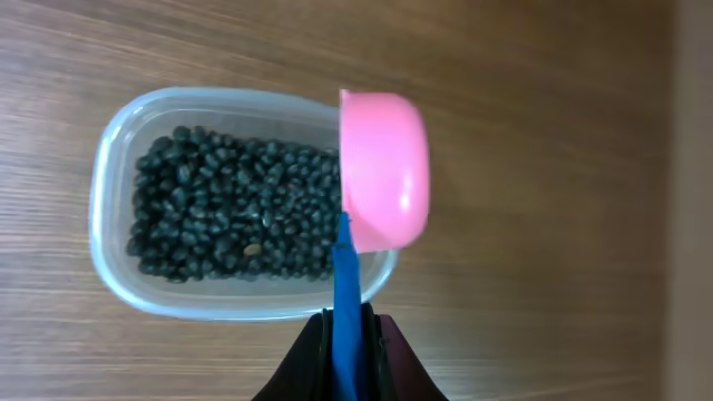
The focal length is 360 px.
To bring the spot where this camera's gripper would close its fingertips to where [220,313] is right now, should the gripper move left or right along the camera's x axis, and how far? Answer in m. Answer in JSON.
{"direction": "left", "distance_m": 0.069}

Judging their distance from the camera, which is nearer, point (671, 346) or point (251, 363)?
point (251, 363)

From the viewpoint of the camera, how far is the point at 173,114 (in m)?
0.183

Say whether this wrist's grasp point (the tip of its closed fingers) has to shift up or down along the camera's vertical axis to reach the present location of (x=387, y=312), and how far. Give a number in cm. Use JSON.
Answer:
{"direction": "down", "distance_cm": 5.7}

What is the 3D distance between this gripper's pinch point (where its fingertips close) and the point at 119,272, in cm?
13.1

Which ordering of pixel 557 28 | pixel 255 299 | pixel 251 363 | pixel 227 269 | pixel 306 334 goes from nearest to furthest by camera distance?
pixel 306 334 < pixel 255 299 < pixel 227 269 < pixel 251 363 < pixel 557 28

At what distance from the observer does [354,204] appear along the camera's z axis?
0.140 meters

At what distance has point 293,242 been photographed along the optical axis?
236 millimetres

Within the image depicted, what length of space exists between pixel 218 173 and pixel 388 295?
0.535 ft

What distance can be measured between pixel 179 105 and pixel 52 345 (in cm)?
17.0

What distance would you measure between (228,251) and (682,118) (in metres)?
0.536

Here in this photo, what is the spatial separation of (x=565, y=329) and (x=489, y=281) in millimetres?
109

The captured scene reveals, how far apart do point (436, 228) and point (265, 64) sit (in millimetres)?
190

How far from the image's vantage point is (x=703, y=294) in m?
0.424

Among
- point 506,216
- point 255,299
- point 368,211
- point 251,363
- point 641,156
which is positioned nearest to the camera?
point 368,211

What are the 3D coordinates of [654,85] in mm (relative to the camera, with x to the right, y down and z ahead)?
(352, -134, 417)

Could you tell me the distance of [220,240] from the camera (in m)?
0.214

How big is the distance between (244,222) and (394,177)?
4.78 inches

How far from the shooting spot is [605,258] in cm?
38.2

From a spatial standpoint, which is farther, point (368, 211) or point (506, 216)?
point (506, 216)

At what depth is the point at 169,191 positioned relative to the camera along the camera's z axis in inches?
7.86

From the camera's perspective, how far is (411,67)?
30.6 cm

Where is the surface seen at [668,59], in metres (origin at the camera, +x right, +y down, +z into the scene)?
(0.377, -0.167, 0.426)

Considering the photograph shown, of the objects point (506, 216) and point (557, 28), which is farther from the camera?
point (557, 28)

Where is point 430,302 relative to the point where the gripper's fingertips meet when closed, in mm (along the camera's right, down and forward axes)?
(66, 53, 213)

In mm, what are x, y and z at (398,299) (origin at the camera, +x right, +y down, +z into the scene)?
(37, 82, 297)

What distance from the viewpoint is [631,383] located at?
0.392 m
